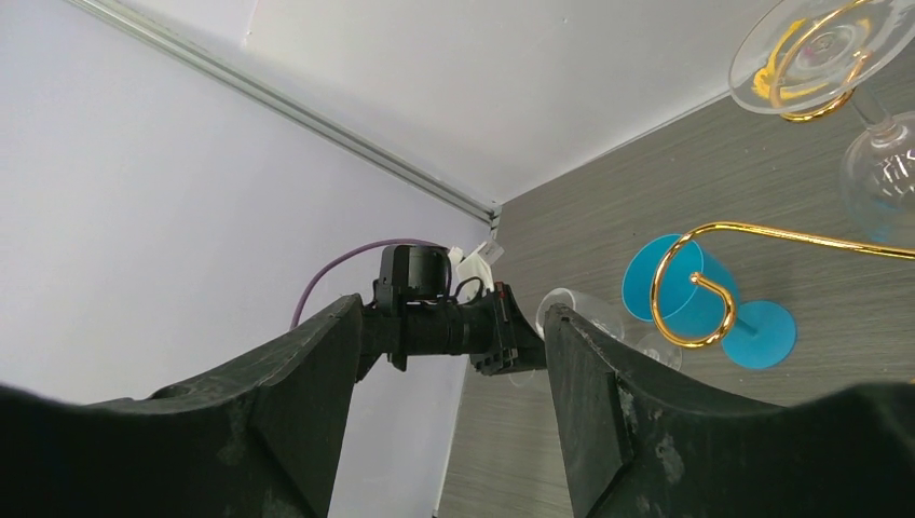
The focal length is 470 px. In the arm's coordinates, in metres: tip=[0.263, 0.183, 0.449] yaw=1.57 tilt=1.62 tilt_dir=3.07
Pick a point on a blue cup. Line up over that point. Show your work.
Blue cup: pixel (691, 304)
Spot straight below the gripper: right of the picture
Error right in the picture ≈ -0.036 m
Error up in the picture ≈ 0.154 m
Picture right, in the arm's axes = (cos(yaw), sin(yaw)) = (cos(1.57), sin(1.57)) = (0.001, 1.000)
Picture up, in the arm's axes = (-sin(yaw), cos(yaw)) = (-1.000, 0.001)
Move = error right × picture right + error up × picture up = -0.036 × (0.001, 1.000) + 0.154 × (-1.000, 0.001) = (-0.154, -0.036) m
Goal = tip + move = (0.263, 0.183) + (-0.154, -0.036) = (0.109, 0.147) m
Length of the move = √((-0.154)² + (-0.036)²) = 0.158 m
Already lined up (within 0.02 m)? 0.158 ≥ 0.02, so no
